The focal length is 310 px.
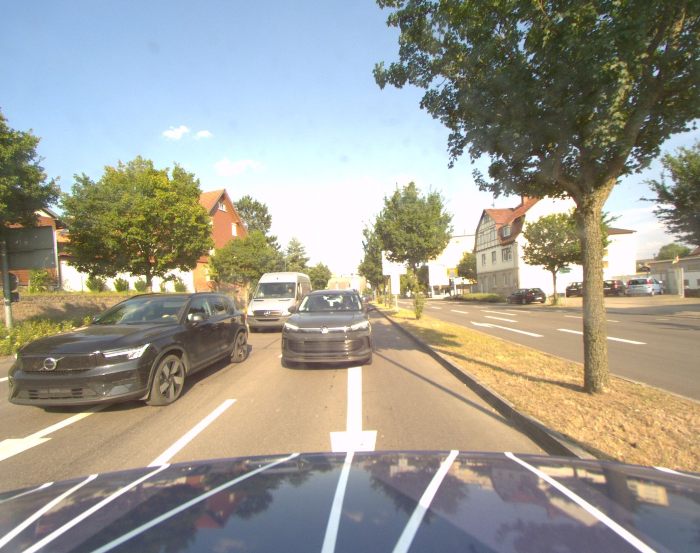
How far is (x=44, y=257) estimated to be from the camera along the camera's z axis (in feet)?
34.0

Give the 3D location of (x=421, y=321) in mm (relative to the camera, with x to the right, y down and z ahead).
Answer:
(3362, 2139, 14413)

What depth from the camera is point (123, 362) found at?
148 inches

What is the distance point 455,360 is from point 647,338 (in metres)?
7.06

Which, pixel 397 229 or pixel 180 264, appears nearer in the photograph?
pixel 397 229

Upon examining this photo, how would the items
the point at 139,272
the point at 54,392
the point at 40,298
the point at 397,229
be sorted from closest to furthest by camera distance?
the point at 54,392, the point at 397,229, the point at 139,272, the point at 40,298

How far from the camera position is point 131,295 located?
23.7 meters

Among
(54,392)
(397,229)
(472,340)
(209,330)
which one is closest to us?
(54,392)

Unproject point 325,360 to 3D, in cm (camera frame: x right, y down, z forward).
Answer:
(-44, 153, 551)

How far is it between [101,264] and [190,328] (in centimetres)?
1245

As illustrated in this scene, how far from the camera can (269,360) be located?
25.4 feet

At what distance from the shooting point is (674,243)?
574 inches

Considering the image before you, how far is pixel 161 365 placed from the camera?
425 centimetres

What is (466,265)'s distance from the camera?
5181 centimetres

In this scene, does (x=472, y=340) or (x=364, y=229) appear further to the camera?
(x=364, y=229)

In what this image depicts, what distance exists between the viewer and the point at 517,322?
14.2 metres

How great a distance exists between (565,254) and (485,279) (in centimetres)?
2125

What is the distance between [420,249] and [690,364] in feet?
26.8

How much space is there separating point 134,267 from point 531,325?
61.4 feet

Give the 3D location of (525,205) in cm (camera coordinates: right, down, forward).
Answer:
(249, -99, 443)

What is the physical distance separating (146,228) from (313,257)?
38561 mm

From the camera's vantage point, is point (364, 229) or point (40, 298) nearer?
point (40, 298)

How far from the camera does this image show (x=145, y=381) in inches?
150
